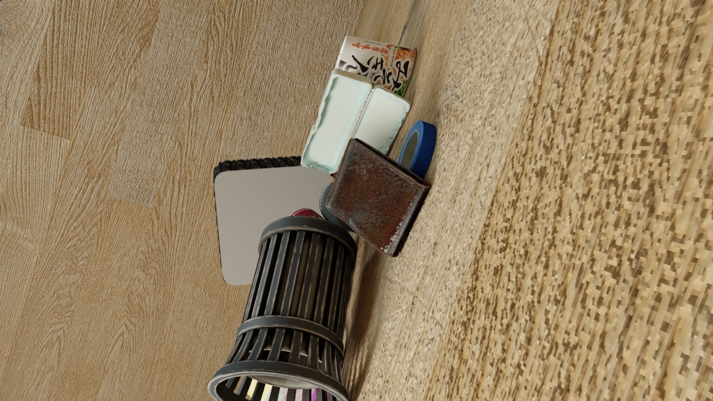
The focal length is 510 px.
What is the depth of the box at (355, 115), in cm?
84.4
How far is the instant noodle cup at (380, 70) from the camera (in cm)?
90.7
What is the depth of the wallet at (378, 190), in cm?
60.0
